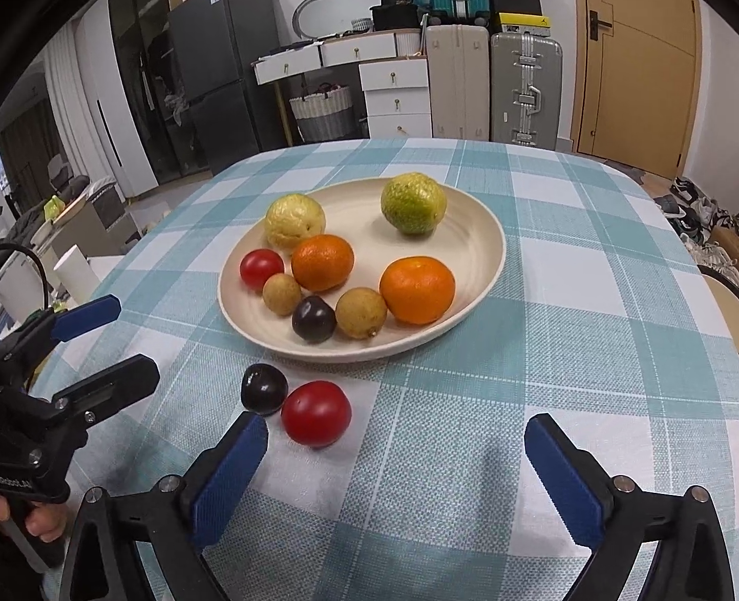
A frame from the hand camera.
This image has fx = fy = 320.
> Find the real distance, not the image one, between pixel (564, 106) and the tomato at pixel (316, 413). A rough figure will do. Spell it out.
two hundred eighty-five centimetres
